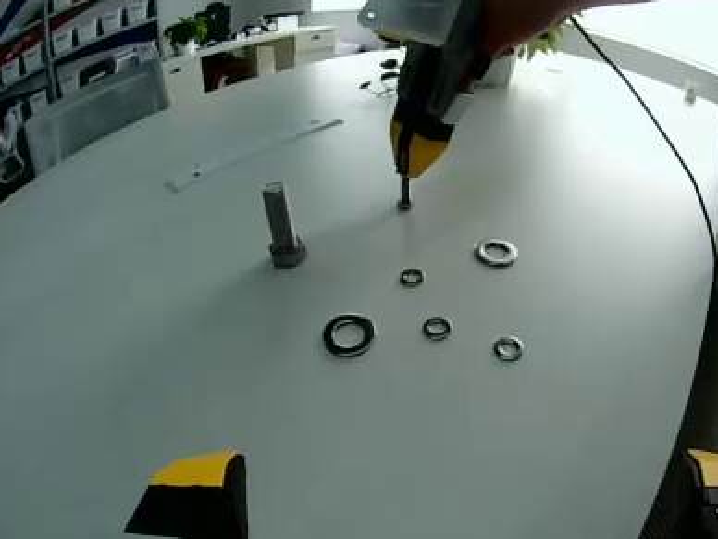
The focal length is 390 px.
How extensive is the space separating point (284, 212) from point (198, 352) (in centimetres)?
12.0

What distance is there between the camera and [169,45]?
95.13 inches

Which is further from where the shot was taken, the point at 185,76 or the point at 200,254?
the point at 185,76

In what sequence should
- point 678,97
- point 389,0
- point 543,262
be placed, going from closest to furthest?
point 389,0 → point 543,262 → point 678,97

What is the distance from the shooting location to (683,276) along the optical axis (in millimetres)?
263

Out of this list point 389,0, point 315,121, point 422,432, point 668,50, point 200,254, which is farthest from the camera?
point 668,50

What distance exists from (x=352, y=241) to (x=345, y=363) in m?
0.13

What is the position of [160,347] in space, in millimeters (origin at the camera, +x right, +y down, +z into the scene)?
(-151, 54, 262)

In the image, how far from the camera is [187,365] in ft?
0.81

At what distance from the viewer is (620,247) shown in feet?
1.00

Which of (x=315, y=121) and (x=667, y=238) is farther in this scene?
(x=315, y=121)

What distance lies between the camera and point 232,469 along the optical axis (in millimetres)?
96

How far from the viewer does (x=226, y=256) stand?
0.34 metres

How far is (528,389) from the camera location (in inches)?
8.08

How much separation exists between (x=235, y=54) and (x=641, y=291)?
330.2cm

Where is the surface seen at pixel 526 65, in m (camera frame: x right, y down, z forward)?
(0.523, -0.703, 1.108)

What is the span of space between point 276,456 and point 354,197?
274mm

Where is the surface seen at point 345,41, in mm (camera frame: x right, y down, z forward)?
(-242, -2137, 3277)

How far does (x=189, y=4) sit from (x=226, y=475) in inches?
204.96

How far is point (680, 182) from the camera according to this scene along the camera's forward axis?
16.46 inches

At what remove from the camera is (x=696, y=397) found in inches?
7.04

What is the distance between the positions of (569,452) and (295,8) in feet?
14.55

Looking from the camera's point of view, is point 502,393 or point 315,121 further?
point 315,121
